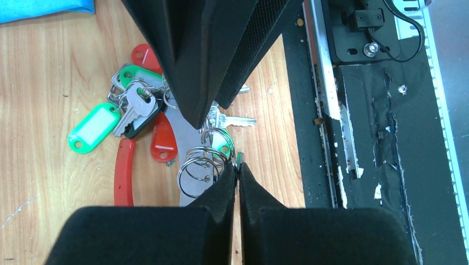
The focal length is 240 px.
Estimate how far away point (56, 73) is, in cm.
19.8
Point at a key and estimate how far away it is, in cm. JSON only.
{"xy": [139, 107], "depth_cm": 19.0}
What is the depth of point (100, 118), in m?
0.196
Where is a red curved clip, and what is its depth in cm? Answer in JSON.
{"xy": [124, 159], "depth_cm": 19.0}
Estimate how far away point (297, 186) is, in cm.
21.7
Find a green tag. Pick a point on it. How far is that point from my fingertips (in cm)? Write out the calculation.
Where the fingertips would meet: pixel (237, 164), depth ≈ 14.9 cm
Green tag: pixel (100, 121), depth ≈ 19.6 cm
Ahead = object depth - fingertip depth = 19.6 - 14.9 = 4.7 cm
Right of the fingertips ≈ -11.4 cm
Down from the fingertips ≈ -2.9 cm
Distance = √(ahead² + right² + down²) = √(4.7² + (-11.4)² + (-2.9)²) = 12.7 cm
